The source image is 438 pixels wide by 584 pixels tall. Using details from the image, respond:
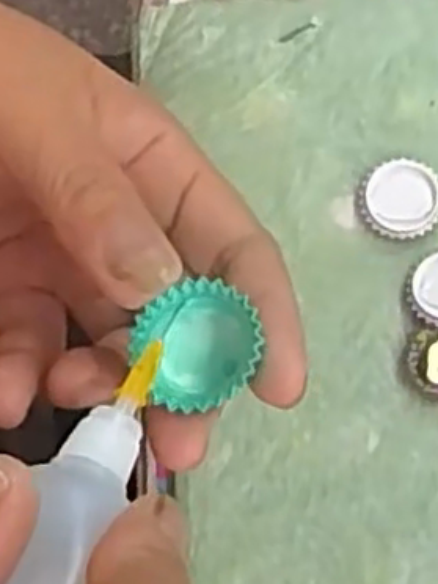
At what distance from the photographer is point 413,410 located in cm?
31.9

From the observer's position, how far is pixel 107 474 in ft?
0.718

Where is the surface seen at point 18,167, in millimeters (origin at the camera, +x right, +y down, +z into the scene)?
(-49, -31, 262)

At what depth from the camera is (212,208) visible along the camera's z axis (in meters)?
0.279

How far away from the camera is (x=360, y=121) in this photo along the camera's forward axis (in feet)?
1.151

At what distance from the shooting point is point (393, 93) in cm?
35.3

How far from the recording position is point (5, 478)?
197 millimetres

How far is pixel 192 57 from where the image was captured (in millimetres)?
363

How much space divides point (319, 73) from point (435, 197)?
6.3 centimetres

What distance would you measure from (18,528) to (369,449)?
0.490ft

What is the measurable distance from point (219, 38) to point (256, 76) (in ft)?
0.065

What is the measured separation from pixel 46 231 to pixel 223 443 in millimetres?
84

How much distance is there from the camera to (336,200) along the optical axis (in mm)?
341

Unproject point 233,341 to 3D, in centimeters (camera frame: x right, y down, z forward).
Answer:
(0.4, 1.3, 26.1)

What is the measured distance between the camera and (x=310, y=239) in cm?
34.0

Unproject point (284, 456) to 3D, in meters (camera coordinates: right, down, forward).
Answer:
(0.021, 0.052, 0.318)

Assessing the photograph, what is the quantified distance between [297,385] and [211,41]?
0.524 feet

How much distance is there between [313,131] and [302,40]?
0.035m
